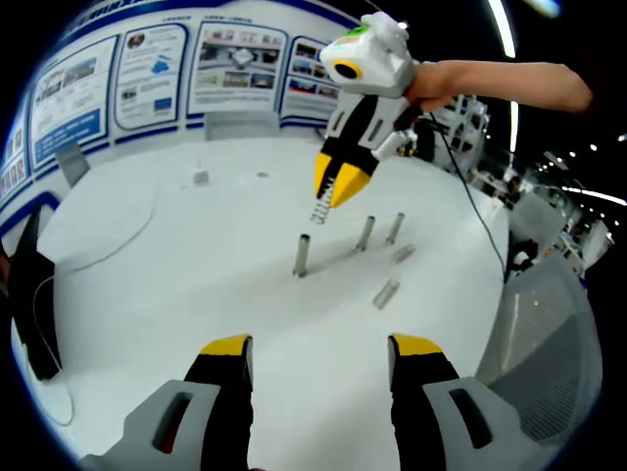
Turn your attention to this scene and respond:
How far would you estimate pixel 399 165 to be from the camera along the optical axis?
1.015m

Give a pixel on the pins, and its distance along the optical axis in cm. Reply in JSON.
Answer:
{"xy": [302, 253], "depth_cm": 23.2}

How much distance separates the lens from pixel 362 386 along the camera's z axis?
0.154 m

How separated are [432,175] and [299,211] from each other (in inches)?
41.44

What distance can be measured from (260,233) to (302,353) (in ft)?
0.645

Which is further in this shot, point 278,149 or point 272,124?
point 272,124

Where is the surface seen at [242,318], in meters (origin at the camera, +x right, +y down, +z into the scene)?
(-0.076, 0.080, 0.193)

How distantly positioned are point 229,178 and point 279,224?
24.0cm

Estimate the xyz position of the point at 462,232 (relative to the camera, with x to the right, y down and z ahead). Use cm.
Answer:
(40.7, -2.3, 47.8)

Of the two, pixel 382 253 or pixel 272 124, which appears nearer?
pixel 382 253

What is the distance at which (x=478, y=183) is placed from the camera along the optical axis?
3742 millimetres

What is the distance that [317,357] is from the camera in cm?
17.4

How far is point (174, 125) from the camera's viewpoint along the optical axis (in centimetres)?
139.6

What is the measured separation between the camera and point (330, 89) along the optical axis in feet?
6.964

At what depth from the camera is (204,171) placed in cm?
39.3

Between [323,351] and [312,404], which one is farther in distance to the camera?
[323,351]

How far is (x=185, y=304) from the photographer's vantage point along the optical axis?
186 mm

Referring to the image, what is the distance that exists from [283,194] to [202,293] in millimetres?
288
